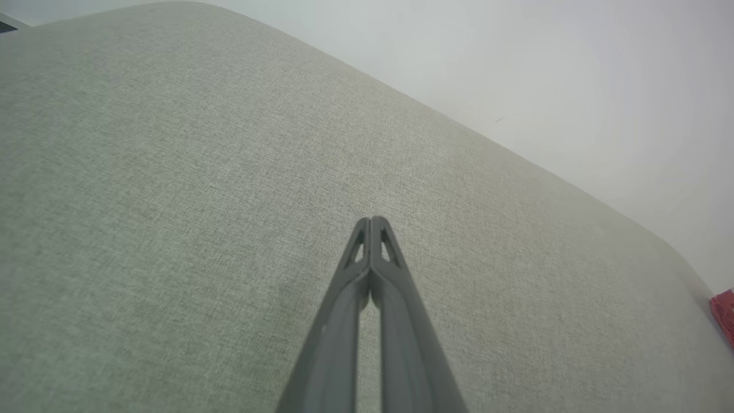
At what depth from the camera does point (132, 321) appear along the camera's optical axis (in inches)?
4.85

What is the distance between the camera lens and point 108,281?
0.13 metres

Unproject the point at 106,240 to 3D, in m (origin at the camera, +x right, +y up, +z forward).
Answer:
(-0.133, -0.011, 0.136)

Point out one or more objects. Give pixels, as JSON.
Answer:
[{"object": "garment", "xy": [724, 312]}]

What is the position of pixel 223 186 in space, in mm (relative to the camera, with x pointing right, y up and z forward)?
(-93, 21, 176)

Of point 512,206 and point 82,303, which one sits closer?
point 82,303

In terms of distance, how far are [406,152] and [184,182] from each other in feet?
0.63

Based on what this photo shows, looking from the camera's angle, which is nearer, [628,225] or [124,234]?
[124,234]

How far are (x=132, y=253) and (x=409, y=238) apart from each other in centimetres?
16.7

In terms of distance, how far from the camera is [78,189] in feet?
0.47

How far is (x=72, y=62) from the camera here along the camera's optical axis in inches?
7.64

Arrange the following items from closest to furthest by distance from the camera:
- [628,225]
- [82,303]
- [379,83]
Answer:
[82,303] → [379,83] → [628,225]

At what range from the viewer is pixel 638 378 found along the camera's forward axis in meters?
0.22

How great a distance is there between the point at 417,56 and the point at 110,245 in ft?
1.92

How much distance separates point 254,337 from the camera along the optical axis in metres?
0.14

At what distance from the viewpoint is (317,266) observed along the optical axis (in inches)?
6.72

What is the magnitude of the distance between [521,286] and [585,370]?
0.251 feet

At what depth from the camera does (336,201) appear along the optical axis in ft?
0.67
